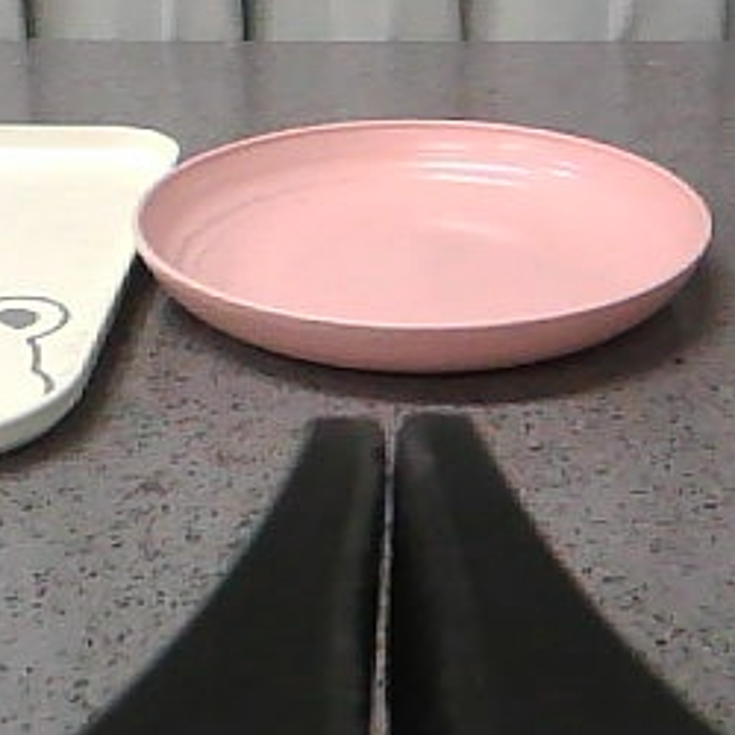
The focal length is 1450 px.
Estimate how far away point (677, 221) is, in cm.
50.4
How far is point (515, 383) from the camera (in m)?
0.438
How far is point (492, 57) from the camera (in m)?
0.823
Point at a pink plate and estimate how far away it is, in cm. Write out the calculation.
Position in the image: (389, 248)
Edges: (139, 246), (704, 246)
Span in the image = 704 - 139 = 565 px
True span ≈ 18.6 cm
Distance from the camera = focal length × true span / span in the image = 1450 × 18.6 / 565 = 47.7 cm
